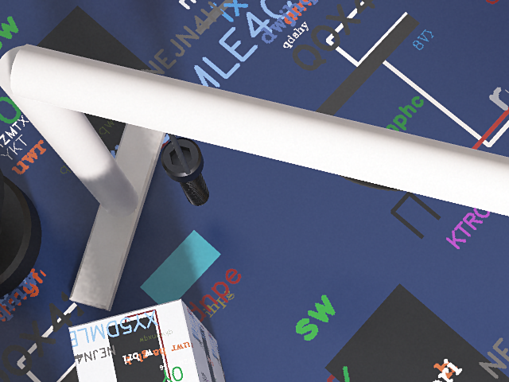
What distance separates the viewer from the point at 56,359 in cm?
68.6

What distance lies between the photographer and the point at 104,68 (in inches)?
17.78

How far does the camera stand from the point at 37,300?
27.51 inches

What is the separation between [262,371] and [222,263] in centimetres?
8.4

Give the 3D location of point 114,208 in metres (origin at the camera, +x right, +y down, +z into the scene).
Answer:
(-0.100, 0.013, 0.675)

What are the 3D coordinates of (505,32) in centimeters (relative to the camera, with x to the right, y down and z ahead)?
(19.5, -12.3, 73.4)

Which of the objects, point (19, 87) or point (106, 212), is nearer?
point (19, 87)

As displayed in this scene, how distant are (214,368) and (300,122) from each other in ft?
0.734

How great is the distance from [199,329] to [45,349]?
176mm

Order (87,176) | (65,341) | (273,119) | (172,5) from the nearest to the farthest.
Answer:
1. (273,119)
2. (87,176)
3. (65,341)
4. (172,5)

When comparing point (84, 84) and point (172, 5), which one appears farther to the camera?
point (172, 5)

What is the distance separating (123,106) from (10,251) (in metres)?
0.266

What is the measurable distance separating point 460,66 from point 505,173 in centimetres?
32.1

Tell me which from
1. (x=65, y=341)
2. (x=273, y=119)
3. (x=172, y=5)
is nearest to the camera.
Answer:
(x=273, y=119)

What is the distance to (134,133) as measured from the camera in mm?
717

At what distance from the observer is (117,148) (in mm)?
727

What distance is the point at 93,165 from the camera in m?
0.582

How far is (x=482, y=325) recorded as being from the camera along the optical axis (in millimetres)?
674

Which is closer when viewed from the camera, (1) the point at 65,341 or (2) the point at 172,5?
(1) the point at 65,341

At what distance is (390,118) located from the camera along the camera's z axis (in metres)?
0.720

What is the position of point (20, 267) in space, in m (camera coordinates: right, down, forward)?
(-0.169, 0.055, 0.680)

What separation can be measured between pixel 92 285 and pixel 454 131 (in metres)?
0.293

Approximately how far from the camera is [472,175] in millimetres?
424
